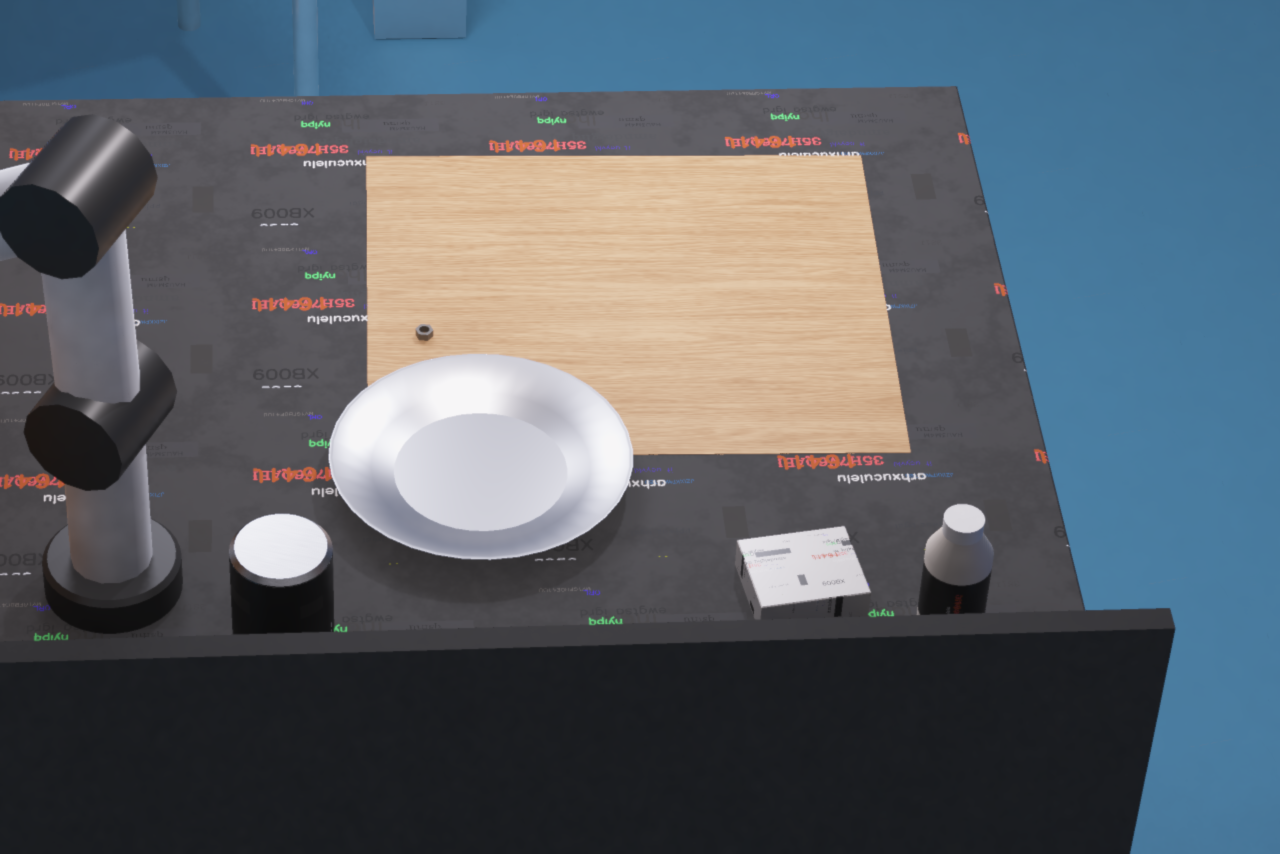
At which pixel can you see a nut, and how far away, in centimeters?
(424, 329), 294.7 centimeters

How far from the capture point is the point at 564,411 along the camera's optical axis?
2868 millimetres

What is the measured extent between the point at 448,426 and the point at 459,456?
36 millimetres

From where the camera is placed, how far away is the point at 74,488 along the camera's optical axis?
2.62 metres

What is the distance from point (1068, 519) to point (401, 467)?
1260 millimetres

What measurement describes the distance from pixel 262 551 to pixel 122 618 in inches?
5.56

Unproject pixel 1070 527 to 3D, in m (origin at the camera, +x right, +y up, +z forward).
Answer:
(0.460, -0.107, 3.894)

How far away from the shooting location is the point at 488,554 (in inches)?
107.54

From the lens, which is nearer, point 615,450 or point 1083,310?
point 615,450

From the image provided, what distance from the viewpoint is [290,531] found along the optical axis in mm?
2613

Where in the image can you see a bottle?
(957,565)

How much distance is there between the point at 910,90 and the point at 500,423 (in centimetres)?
58.0

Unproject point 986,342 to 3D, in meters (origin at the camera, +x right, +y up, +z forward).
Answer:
(0.283, 0.069, 2.972)

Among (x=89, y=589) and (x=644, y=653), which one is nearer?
(x=644, y=653)

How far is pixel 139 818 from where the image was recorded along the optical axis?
8.359 feet

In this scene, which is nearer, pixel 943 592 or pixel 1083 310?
pixel 943 592

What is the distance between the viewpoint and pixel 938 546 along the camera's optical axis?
8.746 ft

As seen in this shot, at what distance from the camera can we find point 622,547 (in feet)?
9.10

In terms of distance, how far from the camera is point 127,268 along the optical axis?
2.51 metres
